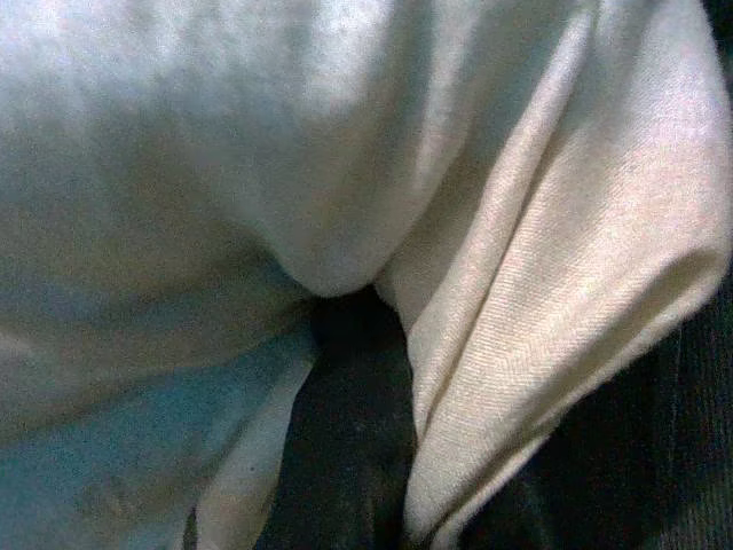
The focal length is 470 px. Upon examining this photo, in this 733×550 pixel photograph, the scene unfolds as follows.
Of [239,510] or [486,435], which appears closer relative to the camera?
[486,435]

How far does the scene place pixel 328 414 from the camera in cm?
6.3

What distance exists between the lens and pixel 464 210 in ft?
0.192

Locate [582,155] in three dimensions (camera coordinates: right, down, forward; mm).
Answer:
(26, -14, 55)

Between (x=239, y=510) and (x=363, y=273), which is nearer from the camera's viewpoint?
(x=363, y=273)

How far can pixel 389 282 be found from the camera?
67 millimetres

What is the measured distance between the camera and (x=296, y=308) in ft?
0.266

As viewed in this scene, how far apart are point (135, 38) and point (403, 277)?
0.042 m

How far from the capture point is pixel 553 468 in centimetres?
5.5

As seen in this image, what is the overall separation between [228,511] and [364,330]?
0.048m

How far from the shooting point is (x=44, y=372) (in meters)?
0.070

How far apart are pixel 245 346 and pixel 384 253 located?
0.037 meters

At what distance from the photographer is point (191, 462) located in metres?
0.090

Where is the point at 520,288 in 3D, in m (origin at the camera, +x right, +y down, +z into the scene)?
(0.018, 0.002, 0.056)

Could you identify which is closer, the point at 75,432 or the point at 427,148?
the point at 427,148

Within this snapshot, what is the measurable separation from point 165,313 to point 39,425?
36 millimetres

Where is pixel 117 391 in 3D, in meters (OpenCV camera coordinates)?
(-0.044, 0.021, 0.080)

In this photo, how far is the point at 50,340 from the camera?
6.5 centimetres

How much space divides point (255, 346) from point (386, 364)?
31 mm

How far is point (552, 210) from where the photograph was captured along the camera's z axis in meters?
0.056
